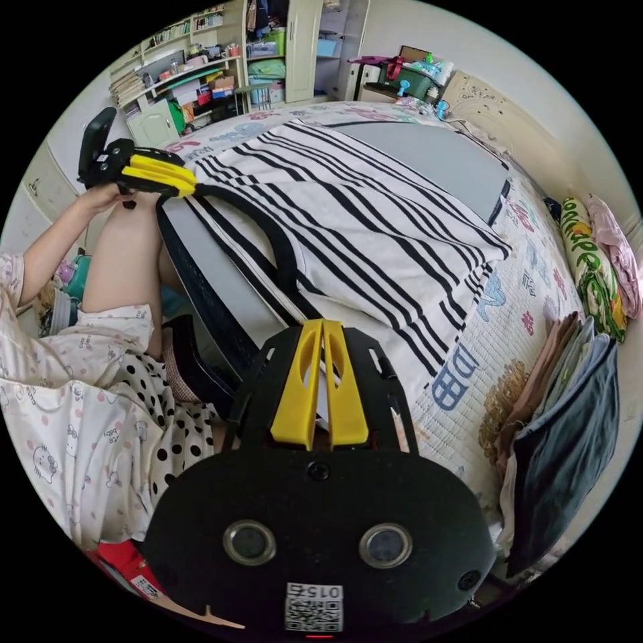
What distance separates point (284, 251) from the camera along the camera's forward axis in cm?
22.6

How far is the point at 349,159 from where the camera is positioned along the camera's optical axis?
0.993 ft

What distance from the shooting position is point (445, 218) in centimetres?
26.9

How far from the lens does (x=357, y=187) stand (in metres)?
0.271

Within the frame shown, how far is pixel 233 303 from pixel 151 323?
0.259 meters

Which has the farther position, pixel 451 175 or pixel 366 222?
pixel 451 175

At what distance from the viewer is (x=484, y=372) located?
22.1 centimetres

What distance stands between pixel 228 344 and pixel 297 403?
0.174 meters

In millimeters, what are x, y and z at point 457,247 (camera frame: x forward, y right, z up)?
(246, 227, 127)

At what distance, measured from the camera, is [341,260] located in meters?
0.230

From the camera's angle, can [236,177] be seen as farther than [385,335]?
Yes

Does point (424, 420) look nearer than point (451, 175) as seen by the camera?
Yes

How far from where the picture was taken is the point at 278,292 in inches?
8.74

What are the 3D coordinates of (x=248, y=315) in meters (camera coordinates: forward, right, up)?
(0.218, -0.084, 0.012)

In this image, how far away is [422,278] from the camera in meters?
0.226

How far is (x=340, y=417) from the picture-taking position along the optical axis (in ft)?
0.212

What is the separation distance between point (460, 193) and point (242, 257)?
1.608 feet

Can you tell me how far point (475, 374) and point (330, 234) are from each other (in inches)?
11.60

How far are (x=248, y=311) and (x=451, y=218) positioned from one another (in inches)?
15.05

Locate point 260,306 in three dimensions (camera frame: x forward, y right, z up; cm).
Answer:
(22.0, -6.9, 2.3)
